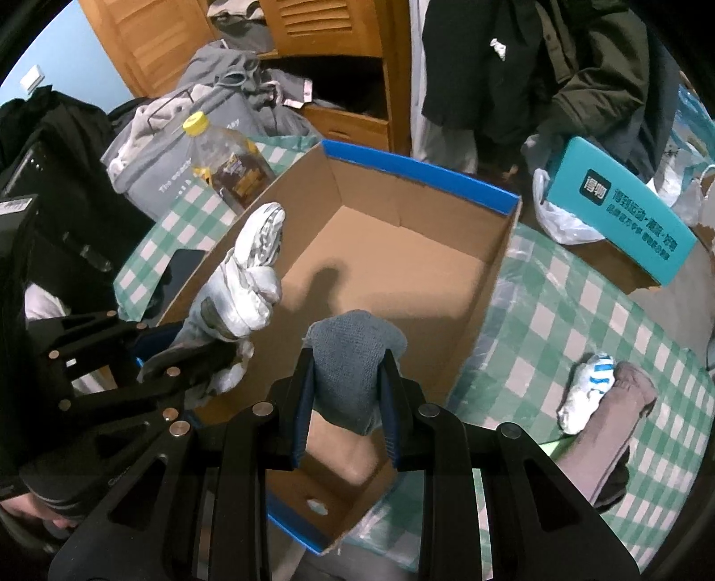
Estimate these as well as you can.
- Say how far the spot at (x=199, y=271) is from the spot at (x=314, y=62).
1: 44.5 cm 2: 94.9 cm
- 2
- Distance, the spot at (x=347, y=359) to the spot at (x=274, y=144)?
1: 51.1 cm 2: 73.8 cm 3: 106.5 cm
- 1
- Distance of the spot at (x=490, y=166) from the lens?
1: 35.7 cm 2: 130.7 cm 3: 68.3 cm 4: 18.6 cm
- 3
